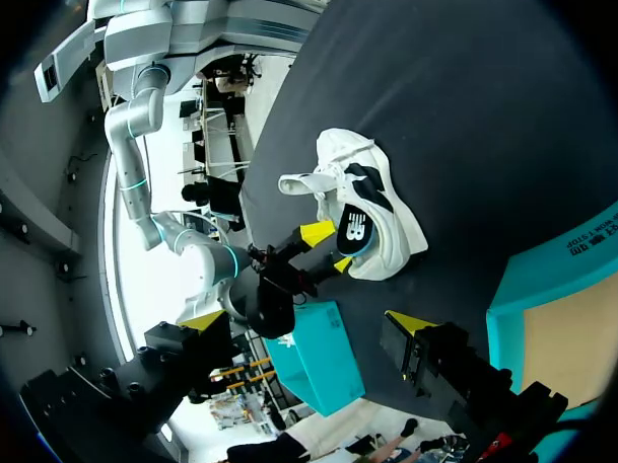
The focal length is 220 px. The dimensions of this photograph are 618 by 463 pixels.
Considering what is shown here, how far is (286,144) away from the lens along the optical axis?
1.998 feet

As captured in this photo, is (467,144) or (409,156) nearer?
(467,144)

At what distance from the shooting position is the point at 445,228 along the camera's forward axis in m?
0.26

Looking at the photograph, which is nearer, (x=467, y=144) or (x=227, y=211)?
(x=467, y=144)

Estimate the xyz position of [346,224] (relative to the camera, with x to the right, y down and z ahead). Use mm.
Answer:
(52, -10, 294)

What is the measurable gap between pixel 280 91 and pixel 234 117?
4.11 metres

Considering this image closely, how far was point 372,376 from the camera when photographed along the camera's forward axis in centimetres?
43.2

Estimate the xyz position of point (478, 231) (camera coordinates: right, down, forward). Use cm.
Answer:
(22.0, -0.1, 21.4)

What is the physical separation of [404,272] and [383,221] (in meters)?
0.12

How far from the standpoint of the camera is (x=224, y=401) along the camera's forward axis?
7.510 feet

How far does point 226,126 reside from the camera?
3.89 m

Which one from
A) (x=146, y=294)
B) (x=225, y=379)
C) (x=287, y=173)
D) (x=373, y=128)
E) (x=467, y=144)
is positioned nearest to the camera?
(x=467, y=144)

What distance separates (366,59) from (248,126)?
3550 millimetres

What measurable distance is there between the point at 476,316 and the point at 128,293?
146.19 inches

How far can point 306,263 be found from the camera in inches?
24.58

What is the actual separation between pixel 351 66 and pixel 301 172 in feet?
1.01

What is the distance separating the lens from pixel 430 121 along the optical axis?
9.44 inches

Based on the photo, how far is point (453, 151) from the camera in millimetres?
225

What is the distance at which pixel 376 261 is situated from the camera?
0.866 ft

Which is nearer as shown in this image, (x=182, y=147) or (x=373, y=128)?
(x=373, y=128)

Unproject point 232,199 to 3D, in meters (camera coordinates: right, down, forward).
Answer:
(-0.875, -0.376, 2.345)

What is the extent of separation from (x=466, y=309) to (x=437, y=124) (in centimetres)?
26.8

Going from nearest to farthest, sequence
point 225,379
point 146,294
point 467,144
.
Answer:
point 467,144 < point 225,379 < point 146,294
